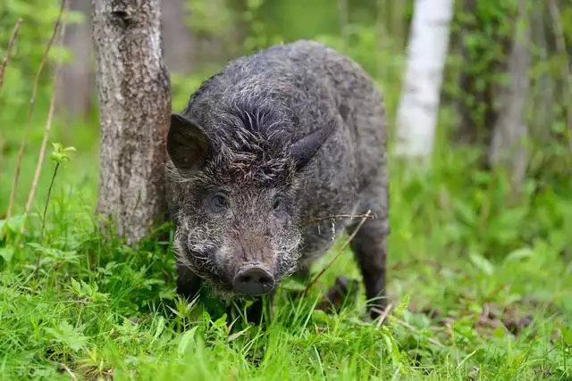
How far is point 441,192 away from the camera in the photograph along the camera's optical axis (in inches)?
293

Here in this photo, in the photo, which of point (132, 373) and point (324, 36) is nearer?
point (132, 373)

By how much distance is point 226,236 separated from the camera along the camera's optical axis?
3779 millimetres

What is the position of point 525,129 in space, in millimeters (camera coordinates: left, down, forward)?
(-2375, -604, 7656)

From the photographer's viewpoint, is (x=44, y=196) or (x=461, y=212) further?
(x=461, y=212)

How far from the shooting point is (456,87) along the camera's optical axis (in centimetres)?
758

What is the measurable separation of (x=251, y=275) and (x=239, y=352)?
0.35 metres

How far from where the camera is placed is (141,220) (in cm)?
443

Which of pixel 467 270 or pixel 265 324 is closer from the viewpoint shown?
pixel 265 324

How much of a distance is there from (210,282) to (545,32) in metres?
5.30

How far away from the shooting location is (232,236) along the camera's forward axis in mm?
3760

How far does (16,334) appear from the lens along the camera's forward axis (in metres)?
3.36

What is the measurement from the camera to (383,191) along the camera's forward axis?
551cm

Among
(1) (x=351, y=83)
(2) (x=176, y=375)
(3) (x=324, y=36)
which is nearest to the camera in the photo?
(2) (x=176, y=375)

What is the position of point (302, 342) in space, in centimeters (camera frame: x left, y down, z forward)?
(-8, 73, 372)

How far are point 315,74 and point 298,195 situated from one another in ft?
3.23

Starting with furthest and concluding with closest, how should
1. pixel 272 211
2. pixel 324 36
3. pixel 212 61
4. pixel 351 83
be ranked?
pixel 212 61, pixel 324 36, pixel 351 83, pixel 272 211

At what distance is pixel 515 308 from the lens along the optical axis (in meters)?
5.47

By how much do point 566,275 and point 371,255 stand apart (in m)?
1.90

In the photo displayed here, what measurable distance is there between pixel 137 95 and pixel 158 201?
0.62 metres

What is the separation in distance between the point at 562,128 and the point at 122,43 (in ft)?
14.8

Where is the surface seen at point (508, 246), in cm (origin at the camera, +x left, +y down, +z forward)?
(-205, 52, 711)

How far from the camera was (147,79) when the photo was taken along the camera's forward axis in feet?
14.3
